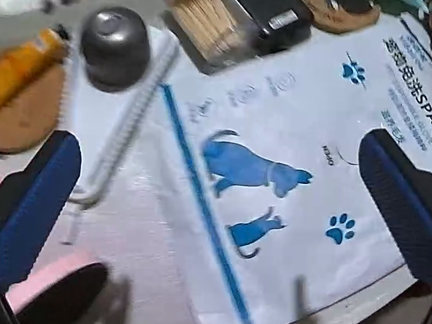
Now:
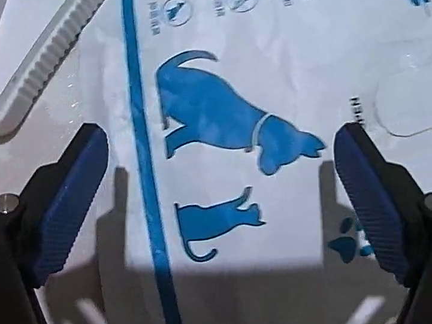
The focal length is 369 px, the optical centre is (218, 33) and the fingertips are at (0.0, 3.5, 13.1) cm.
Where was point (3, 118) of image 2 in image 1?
[97, 189]
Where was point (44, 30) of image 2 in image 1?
[114, 126]
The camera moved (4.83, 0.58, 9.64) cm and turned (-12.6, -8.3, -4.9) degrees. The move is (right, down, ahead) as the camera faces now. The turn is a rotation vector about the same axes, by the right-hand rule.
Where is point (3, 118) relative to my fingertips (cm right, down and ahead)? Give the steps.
In image 1: (97, 189)
Lens distortion: too large to triangulate
Depth by eye ≈ 14.9 cm
Right of the camera ≈ -10.1 cm
Down from the camera ≈ 4.0 cm
From the fingertips = (right, down, depth) − fingertips = (-10.1, 4.0, 14.9) − (0.0, 3.5, 13.1) = (-10.1, 0.5, 1.8) cm
Is that point where the fingertips would close? no
